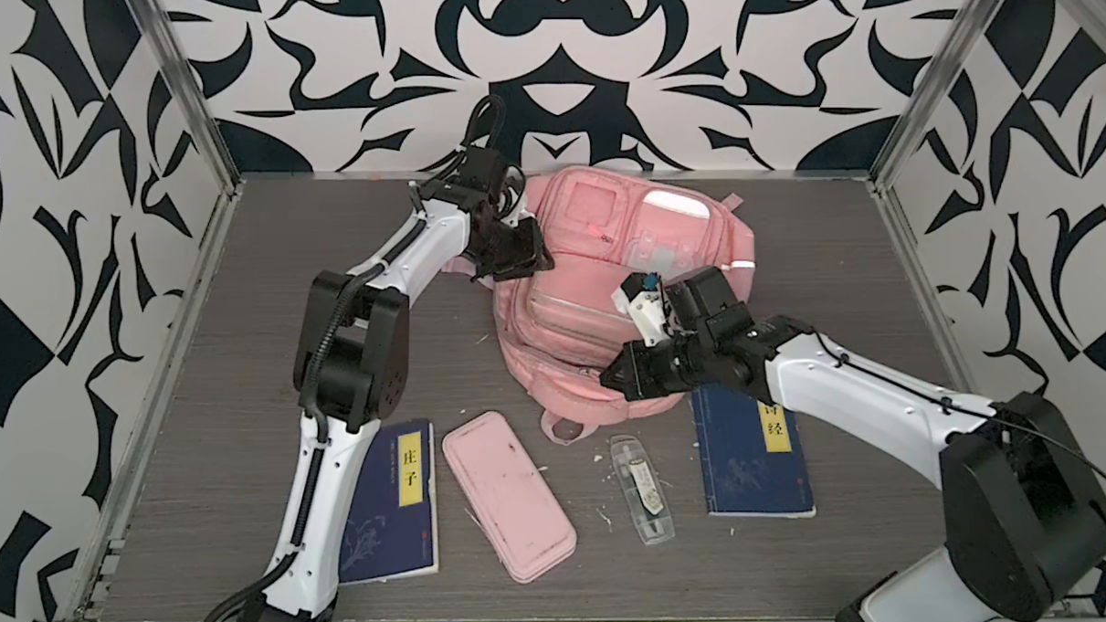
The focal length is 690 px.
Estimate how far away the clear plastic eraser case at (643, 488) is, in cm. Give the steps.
Opposite edges: (625, 434), (661, 543)
True size ≈ 13.8 cm
Size in pixels = sqrt((661 - 625)^2 + (543 - 434)^2) = 115 px
Depth = focal length * true size / size in pixels = 690 * 13.8 / 115 = 82.8 cm
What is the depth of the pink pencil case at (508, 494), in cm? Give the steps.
Opposite edges: (465, 420), (552, 568)
True size ≈ 20.7 cm
Size in pixels = sqrt((552 - 465)^2 + (568 - 420)^2) = 172 px
Depth = focal length * true size / size in pixels = 690 * 20.7 / 172 = 83.0 cm
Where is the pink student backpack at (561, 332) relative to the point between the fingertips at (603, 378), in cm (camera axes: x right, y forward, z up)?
-4.8, 9.8, 4.6
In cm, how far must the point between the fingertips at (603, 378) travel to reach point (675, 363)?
14.1
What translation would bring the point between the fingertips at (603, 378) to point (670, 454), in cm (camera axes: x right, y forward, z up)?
9.3, 3.6, -10.7
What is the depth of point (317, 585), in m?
0.658
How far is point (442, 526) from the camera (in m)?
0.854
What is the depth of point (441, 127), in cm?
119.6
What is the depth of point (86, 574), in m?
0.862
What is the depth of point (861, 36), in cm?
108.1
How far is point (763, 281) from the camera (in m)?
1.090
